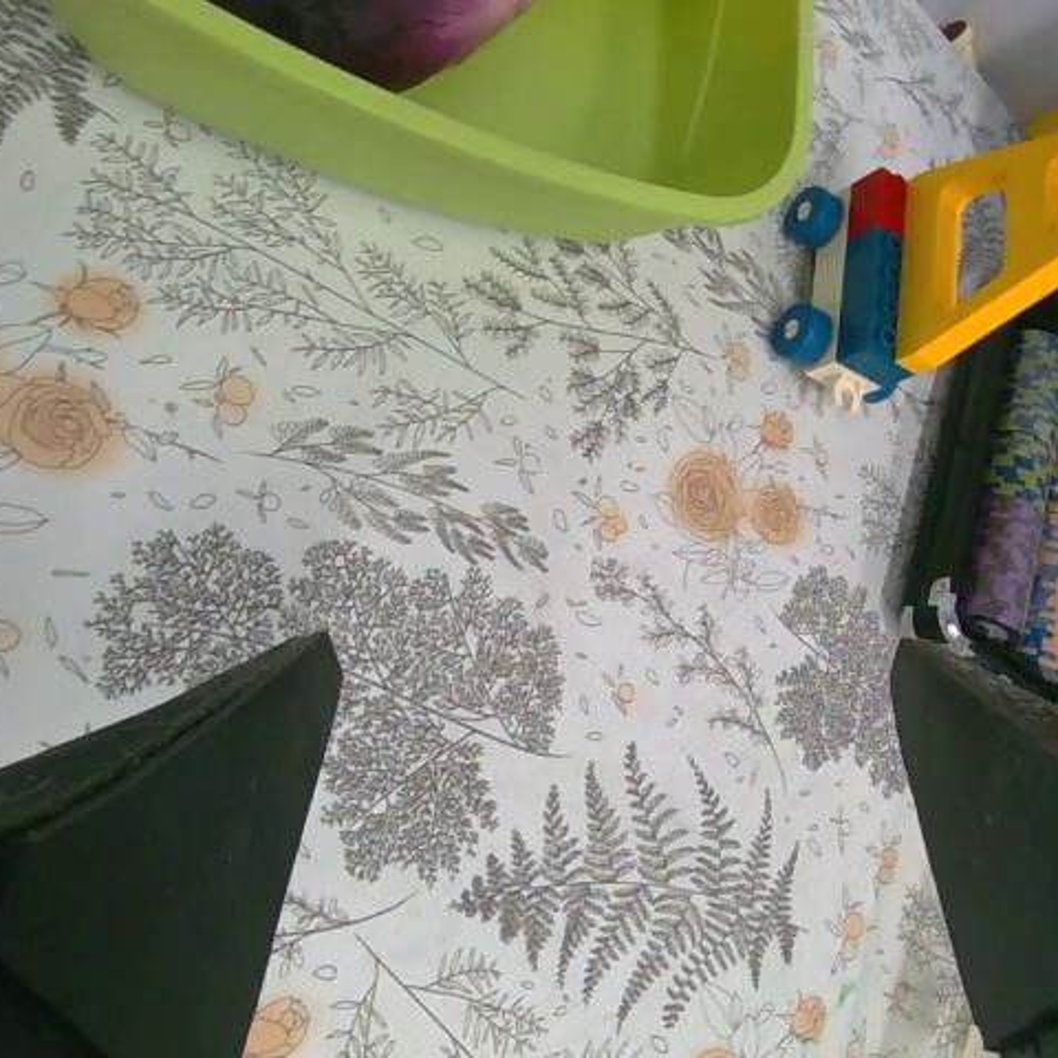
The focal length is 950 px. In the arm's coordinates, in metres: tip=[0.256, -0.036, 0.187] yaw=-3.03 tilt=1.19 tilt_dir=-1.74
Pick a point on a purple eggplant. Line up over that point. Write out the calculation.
Purple eggplant: pixel (395, 49)
Spot straight below the gripper: (287, 703)
Offset right in the picture ≈ 0.004 m
Offset up in the picture ≈ 0.208 m
Picture right, in the arm's axes = (cos(yaw), sin(yaw)) = (cos(-3.03), sin(-3.03)) = (-0.994, -0.111)
Picture up, in the arm's axes = (-sin(yaw), cos(yaw)) = (0.111, -0.994)
Move = offset right · picture right + offset up · picture up = 0.004 · (-0.994, -0.111) + 0.208 · (0.111, -0.994) = (0.019, -0.207) m
New position = tip + move = (0.256, -0.036) + (0.019, -0.207) = (0.275, -0.243) m
Length of the move = √(0.019² + (-0.207)²) = 0.208 m
Lined up before moving (within 0.02 m)? 0.208 ≥ 0.02, so no
